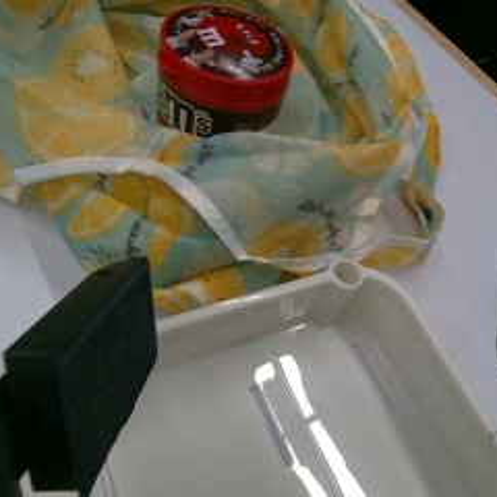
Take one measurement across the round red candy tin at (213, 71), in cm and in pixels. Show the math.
Real span ~ 6.0 cm
Edges: (160, 71), (290, 71)
Span in pixels = 290 - 160 = 130 px
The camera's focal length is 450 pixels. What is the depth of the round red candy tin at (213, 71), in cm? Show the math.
Depth = focal length * real span / span in pixels = 450 * 6.0 / 130 = 20.8 cm
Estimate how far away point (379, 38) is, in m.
0.316
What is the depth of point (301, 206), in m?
0.194
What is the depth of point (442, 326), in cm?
24.4
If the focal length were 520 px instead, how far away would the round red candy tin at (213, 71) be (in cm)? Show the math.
Depth = focal length * real span / span in pixels = 520 * 6.0 / 130 = 24.0 cm
